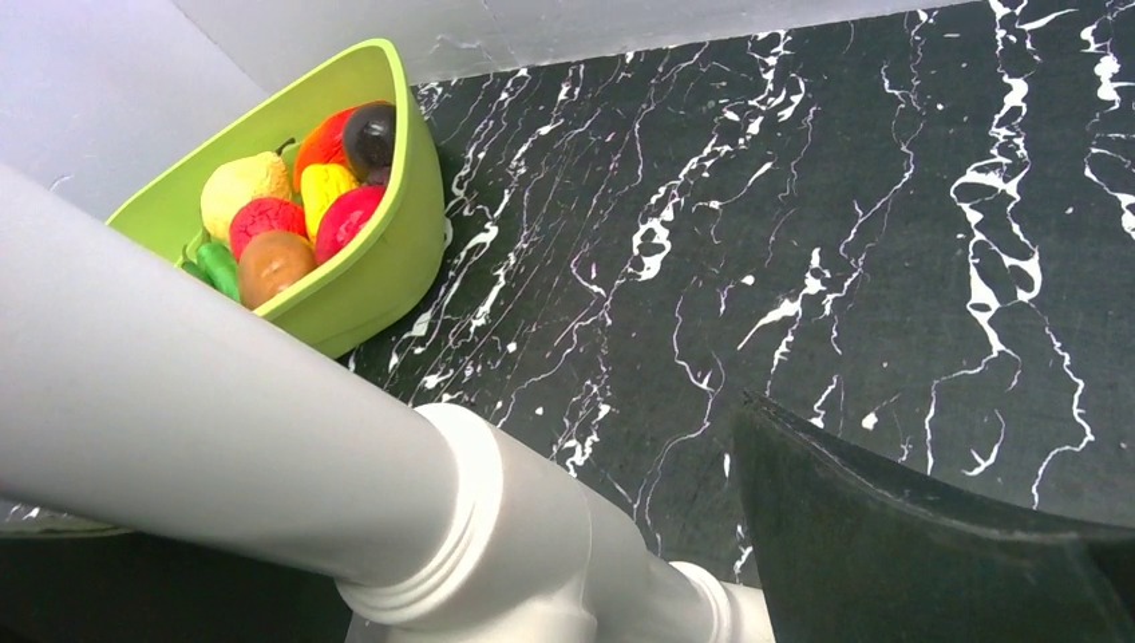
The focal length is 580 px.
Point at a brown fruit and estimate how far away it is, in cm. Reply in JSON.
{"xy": [277, 257], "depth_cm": 37.5}
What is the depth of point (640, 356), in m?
0.297
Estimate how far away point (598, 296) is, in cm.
33.0
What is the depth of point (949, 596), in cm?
6.3
